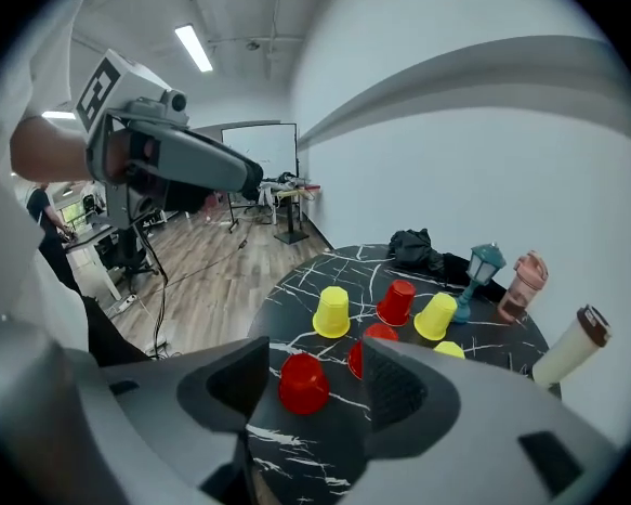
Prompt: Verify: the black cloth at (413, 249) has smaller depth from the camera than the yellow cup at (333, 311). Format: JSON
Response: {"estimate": false}

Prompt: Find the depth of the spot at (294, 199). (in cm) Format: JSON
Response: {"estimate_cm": 301.5}

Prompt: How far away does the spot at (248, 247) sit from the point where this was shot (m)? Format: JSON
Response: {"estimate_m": 2.139}

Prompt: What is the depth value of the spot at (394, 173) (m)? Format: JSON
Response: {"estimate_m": 0.878}

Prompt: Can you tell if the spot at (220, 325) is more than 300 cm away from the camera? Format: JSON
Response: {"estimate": false}

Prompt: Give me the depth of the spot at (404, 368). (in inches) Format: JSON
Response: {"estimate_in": 2.1}

